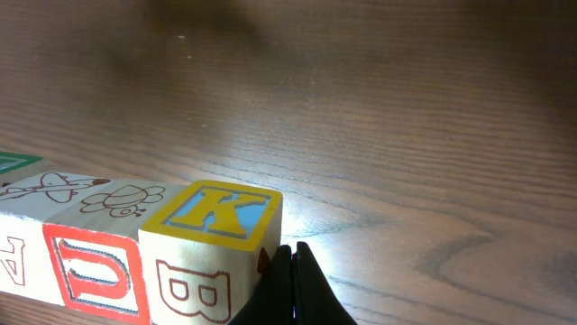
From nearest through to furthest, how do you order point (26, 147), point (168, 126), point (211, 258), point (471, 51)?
point (211, 258), point (471, 51), point (168, 126), point (26, 147)

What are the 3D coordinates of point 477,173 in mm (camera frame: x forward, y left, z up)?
(224, -148, -10)

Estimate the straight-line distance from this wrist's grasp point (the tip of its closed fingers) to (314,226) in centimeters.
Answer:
15.8

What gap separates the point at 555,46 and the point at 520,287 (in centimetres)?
18.3

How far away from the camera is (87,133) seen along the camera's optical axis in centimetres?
27.3

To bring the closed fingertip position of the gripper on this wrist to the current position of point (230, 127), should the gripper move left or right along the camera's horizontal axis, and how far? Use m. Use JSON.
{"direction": "left", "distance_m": 0.047}

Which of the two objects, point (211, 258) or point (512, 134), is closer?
point (211, 258)

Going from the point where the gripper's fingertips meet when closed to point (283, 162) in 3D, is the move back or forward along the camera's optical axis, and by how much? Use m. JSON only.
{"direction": "forward", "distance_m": 0.152}

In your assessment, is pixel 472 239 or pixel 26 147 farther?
pixel 26 147

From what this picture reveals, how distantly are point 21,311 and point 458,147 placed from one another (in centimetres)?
46.5

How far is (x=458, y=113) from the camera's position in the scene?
0.221 meters

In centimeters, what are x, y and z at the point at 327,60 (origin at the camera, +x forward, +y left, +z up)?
(23.1, -3.3, 7.9)

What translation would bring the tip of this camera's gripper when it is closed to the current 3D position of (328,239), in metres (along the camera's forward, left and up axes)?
(0.155, -0.037, -0.032)

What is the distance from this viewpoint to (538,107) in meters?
0.212

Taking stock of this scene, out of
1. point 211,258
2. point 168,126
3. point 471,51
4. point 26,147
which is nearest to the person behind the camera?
point 211,258

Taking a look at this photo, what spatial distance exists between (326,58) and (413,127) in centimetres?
8.7

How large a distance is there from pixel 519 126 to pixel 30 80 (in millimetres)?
424

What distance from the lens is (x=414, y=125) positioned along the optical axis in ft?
0.745

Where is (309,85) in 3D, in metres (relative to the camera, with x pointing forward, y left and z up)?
(0.236, -0.019, 0.061)

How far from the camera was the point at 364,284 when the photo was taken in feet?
0.820

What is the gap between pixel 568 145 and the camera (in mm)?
212

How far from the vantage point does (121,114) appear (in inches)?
10.43

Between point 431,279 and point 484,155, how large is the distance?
108mm

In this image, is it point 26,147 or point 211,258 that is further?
point 26,147

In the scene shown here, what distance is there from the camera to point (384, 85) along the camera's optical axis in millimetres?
227

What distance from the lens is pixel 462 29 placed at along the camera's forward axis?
8.39 inches

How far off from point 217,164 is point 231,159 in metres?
0.013
